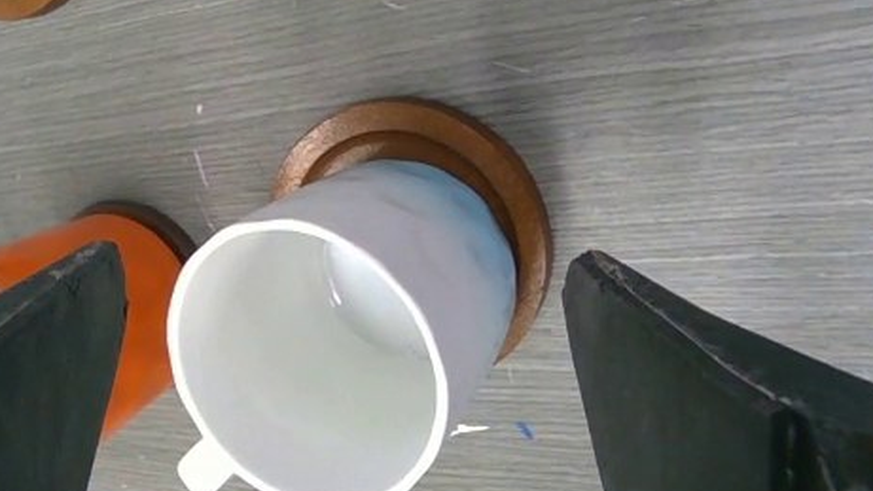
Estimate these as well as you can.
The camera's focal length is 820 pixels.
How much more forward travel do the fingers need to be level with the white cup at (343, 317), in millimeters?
Approx. 75 mm

